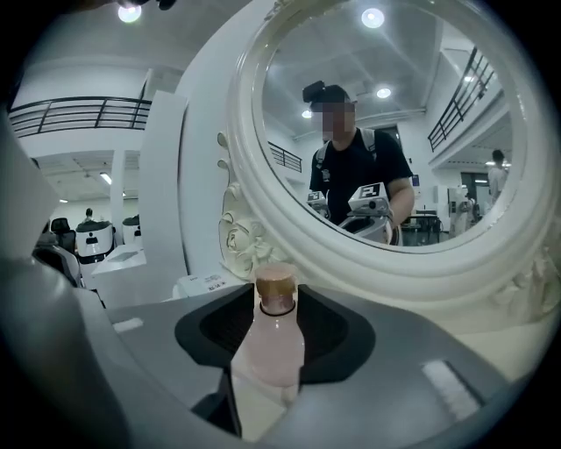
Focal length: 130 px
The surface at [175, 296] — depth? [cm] 19.8cm
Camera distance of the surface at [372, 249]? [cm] 12.1cm
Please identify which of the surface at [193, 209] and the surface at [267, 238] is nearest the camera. the surface at [267, 238]
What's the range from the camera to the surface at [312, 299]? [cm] 7.7cm
